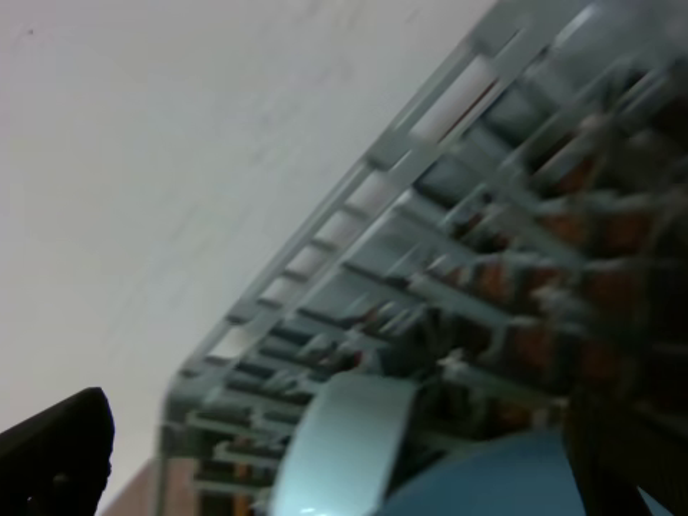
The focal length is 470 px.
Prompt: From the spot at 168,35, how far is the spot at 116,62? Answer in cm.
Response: Straight line: 4.3 centimeters.

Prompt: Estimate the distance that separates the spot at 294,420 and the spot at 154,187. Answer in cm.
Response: 24.1 centimeters or so.

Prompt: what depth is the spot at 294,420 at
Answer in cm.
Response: I'd say 41.8 centimeters.

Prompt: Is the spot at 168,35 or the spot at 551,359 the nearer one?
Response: It's the spot at 551,359.

